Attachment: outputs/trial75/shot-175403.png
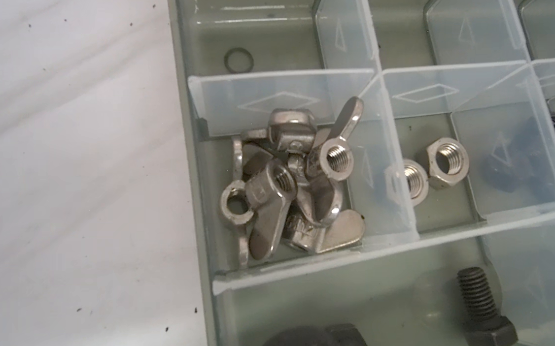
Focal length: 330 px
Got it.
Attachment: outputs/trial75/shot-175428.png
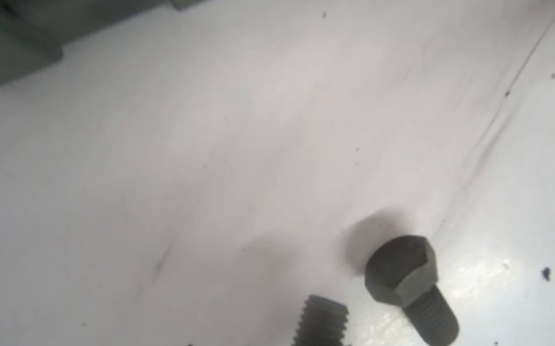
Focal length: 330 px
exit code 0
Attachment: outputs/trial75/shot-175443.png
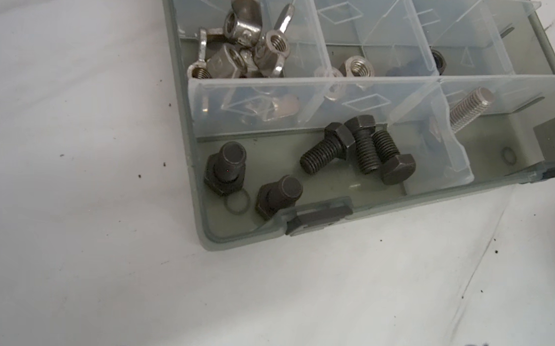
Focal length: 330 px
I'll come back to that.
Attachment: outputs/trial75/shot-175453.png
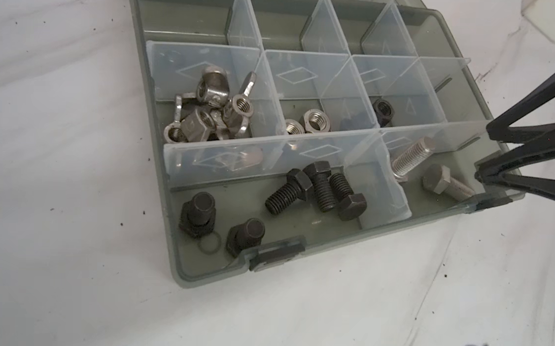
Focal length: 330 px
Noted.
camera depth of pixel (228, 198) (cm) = 24
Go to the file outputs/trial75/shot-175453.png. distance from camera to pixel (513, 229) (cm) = 32
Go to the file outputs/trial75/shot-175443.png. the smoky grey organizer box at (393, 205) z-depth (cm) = 17
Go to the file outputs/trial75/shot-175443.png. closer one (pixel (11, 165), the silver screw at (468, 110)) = pixel (11, 165)
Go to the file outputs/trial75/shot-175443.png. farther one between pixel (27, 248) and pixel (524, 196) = pixel (524, 196)
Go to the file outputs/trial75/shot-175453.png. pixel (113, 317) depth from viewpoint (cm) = 19
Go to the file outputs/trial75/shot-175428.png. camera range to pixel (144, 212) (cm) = 12
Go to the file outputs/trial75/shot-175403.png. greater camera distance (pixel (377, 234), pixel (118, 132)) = pixel (118, 132)
